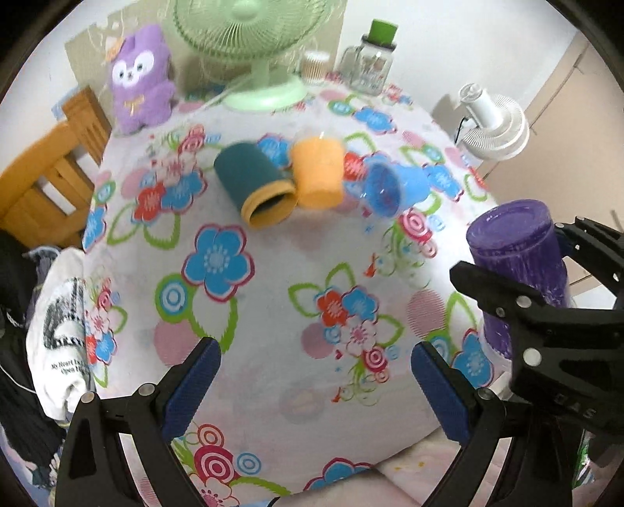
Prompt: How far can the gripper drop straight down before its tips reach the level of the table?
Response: 11.7 centimetres

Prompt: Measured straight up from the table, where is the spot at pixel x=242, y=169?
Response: 5.3 centimetres

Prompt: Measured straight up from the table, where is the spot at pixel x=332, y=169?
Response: 5.4 centimetres

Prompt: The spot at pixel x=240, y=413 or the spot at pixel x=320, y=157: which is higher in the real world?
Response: The spot at pixel x=320, y=157

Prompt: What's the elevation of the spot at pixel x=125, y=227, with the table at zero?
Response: 0.0 centimetres

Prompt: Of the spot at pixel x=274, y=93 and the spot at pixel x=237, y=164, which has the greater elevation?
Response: The spot at pixel x=237, y=164

